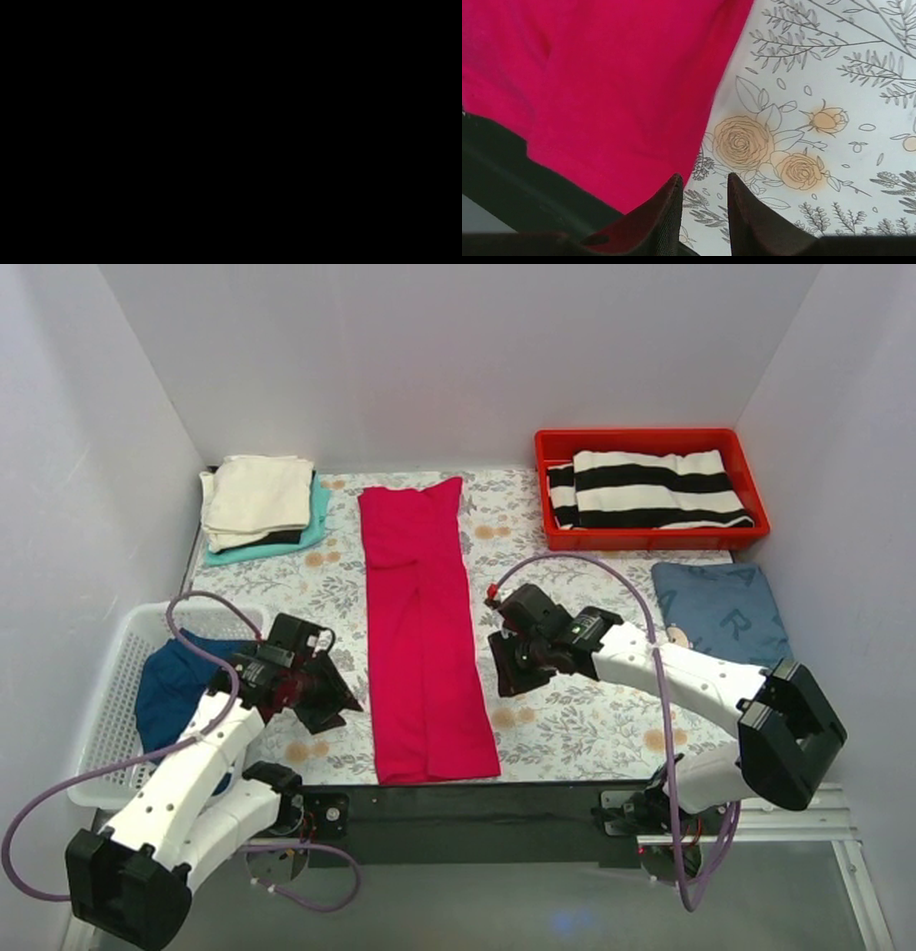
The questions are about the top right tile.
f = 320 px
### Does the shirt at (609, 45) appear on the right-hand side relative to the gripper?
no

### Along the direction of approach, how far does the shirt at (609, 45) lie ahead of the tips? Roughly is fine.
0.09 meters

